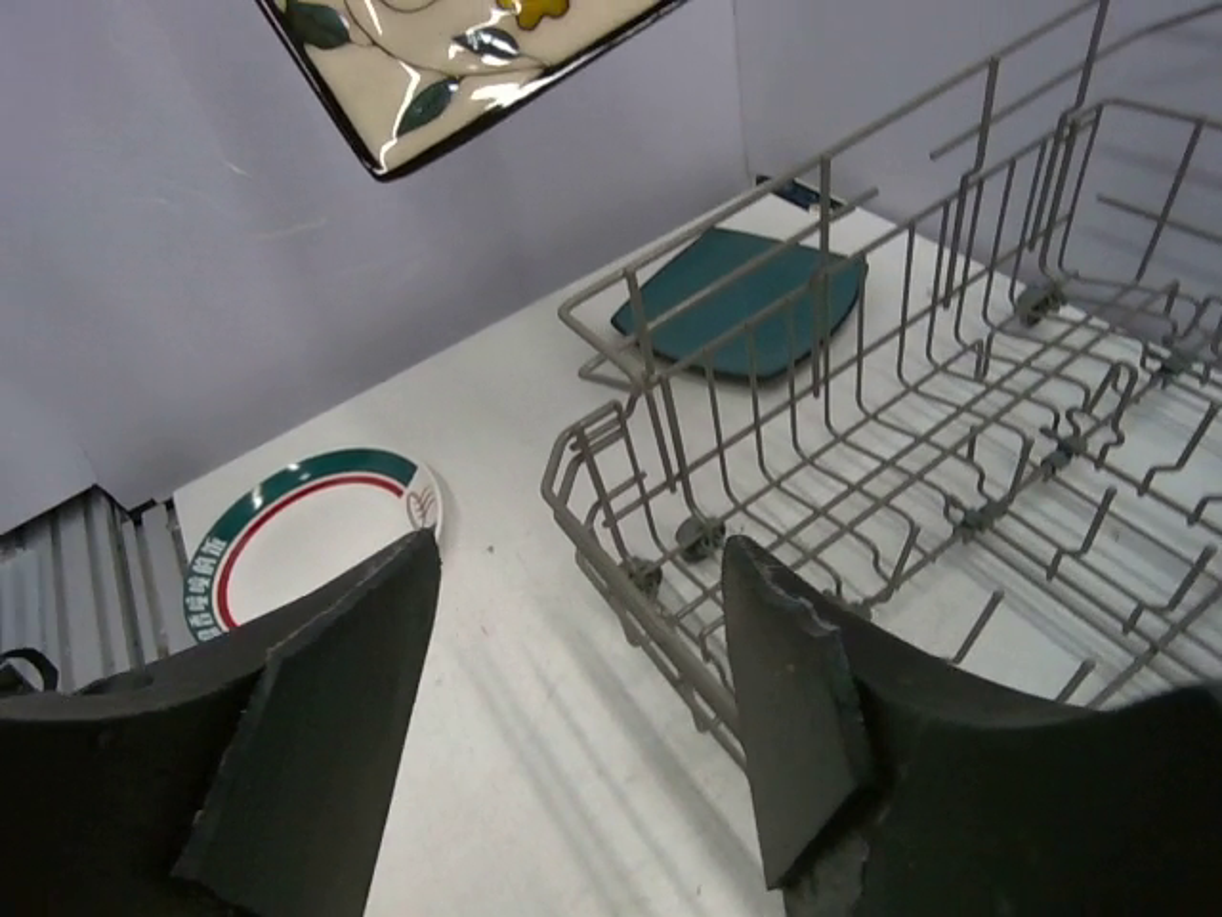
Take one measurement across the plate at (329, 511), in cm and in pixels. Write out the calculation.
Actual size ≈ 19.8 cm
Edge pixels: (183, 583), (428, 472)
Size in pixels = √((428 − 183)² + (583 − 472)²) = 269 px
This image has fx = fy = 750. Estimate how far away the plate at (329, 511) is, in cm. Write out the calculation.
Distance = focal length × actual size ÷ size in pixels = 750 × 19.8 ÷ 269 = 55.2 cm
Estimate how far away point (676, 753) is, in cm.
42.2
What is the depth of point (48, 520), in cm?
67.1
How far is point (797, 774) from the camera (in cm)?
9.9
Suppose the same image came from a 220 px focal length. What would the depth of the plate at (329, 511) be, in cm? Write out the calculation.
Distance = focal length × actual size ÷ size in pixels = 220 × 19.8 ÷ 269 = 16.2 cm
